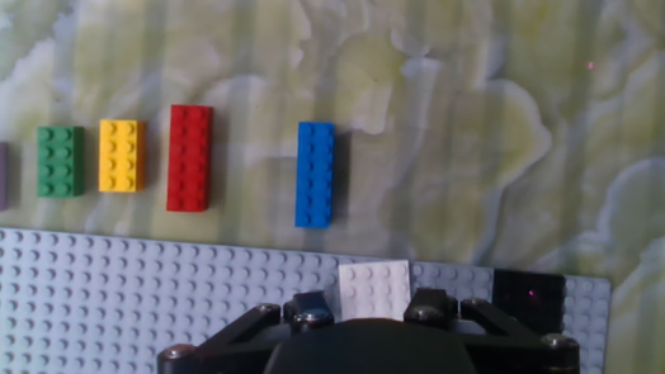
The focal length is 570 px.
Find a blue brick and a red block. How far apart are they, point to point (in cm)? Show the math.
Blue brick: at (315, 152), depth ≈ 25.6 cm
Red block: at (190, 118), depth ≈ 25.5 cm
Offset across the image ≈ 5.7 cm
Depth offset = 25.6 − 25.5 = 0.1 cm
Straight-line distance = √(offset across the image² + depth offset²) = √(5.7² + 0.1²) = 5.7 cm
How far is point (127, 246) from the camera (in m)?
0.262
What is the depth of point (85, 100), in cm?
26.3
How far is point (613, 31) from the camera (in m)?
0.270
